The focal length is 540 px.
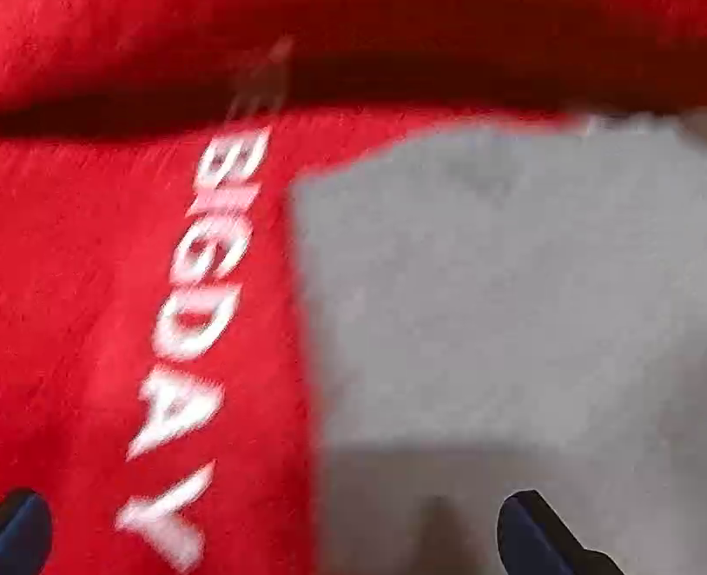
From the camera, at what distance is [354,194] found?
7.79 inches

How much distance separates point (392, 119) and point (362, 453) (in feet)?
0.489

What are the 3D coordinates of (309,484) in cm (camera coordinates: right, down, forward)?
(-1.3, 6.1, 15.7)

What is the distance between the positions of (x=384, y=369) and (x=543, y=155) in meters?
0.118

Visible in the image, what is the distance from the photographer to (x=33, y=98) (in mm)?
210

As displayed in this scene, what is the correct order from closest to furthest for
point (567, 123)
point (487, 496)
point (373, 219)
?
point (487, 496) < point (373, 219) < point (567, 123)

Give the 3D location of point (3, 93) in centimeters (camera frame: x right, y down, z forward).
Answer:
(-16.1, -9.8, 20.3)

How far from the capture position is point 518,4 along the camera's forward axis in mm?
183

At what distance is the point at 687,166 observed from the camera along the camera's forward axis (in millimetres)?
221

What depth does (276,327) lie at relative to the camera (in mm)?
188

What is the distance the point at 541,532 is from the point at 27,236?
0.731 ft

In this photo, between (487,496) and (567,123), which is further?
(567,123)

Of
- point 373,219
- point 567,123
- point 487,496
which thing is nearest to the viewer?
point 487,496

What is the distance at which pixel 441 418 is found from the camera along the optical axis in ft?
0.510

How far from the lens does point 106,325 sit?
0.642 feet

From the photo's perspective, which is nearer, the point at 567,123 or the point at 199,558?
the point at 199,558

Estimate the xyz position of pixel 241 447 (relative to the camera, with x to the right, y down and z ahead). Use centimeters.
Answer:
(-3.6, 5.3, 16.8)

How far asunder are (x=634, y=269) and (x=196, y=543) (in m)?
0.185

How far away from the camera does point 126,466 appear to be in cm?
17.0

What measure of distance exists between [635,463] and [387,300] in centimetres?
9.9

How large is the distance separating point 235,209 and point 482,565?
16.4 centimetres

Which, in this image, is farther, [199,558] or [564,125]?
[564,125]

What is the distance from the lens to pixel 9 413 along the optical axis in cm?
16.8
